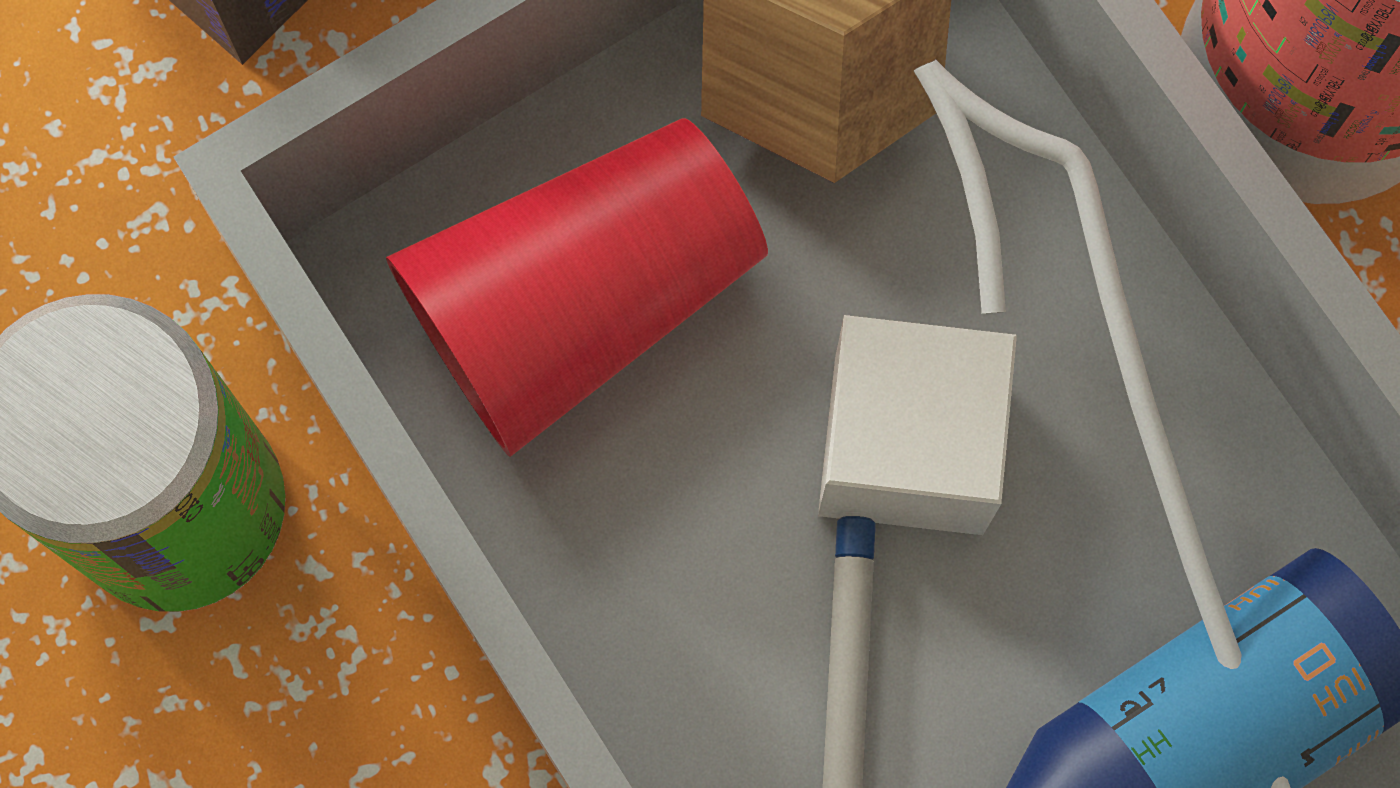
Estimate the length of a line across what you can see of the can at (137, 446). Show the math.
True size ~ 6.3 cm
Edges: (24, 530), (224, 383)
Apparent size = sqrt((224 - 24)**2 + (530 - 383)**2) = 248 px
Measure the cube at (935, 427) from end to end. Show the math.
True size ~ 5.1 cm
Edges: (829, 415), (1007, 435)
Apparent size = sqrt((1007 - 829)**2 + (435 - 415)**2) = 179 px
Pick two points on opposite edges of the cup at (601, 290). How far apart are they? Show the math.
True size ~ 5.7 cm
Edges: (537, 186), (641, 353)
Apparent size = sqrt((641 - 537)**2 + (353 - 186)**2) = 197 px
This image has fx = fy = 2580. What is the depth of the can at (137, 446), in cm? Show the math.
Depth = focal length * true size / apparent size = 2580 * 6.3 / 248 = 65.5 cm
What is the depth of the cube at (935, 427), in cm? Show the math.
Depth = focal length * true size / apparent size = 2580 * 5.1 / 179 = 73.5 cm
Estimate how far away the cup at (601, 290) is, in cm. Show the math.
Depth = focal length * true size / apparent size = 2580 * 5.7 / 197 = 74.6 cm
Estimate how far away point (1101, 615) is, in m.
0.771
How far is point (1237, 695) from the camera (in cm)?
71.1
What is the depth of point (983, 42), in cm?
81.4
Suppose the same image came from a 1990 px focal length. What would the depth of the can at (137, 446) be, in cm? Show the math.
Depth = focal length * true size / apparent size = 1990 * 6.3 / 248 = 50.6 cm
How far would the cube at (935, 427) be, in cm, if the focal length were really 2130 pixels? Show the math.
Depth = focal length * true size / apparent size = 2130 * 5.1 / 179 = 60.7 cm
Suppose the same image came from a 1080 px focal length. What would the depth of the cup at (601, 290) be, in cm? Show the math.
Depth = focal length * true size / apparent size = 1080 * 5.7 / 197 = 31.2 cm
